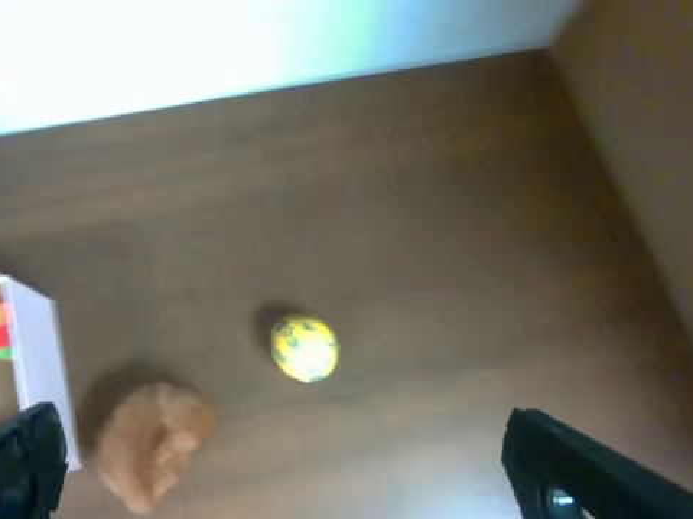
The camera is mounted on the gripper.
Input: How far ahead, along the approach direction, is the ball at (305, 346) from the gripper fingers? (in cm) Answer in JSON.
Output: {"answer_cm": 31.7}
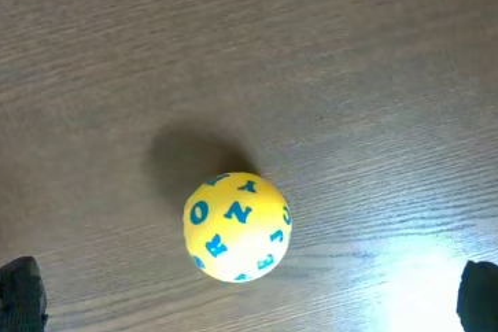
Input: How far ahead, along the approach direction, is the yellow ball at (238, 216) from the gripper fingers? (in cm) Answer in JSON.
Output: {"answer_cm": 13.0}
